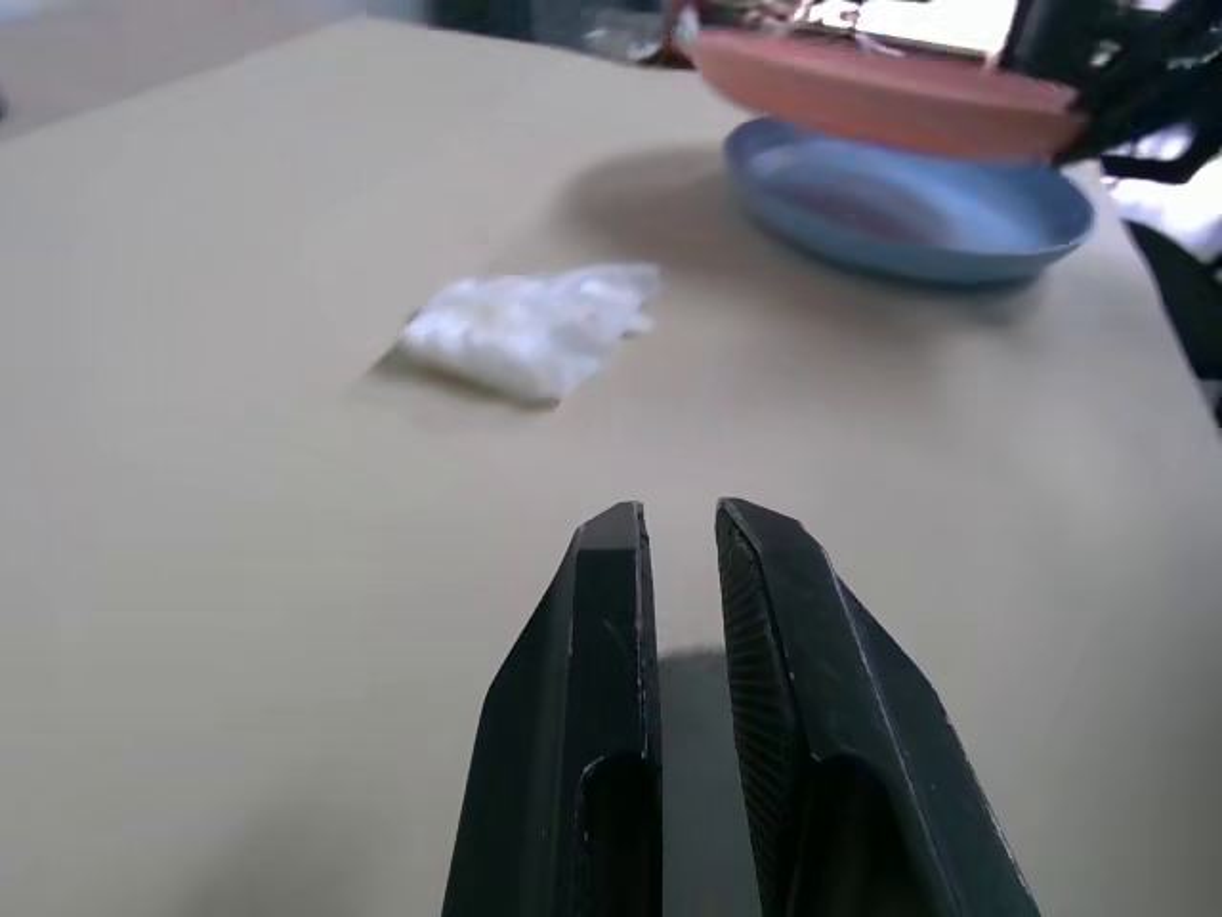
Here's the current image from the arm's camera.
Give me the longest visible dimension of the white tissue. Use millimeters. Answer in JSON. Answer: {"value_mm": 95}
From this vantage point, how far off is the white tissue? Use millimeters. Answer in JSON. Answer: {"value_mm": 274}
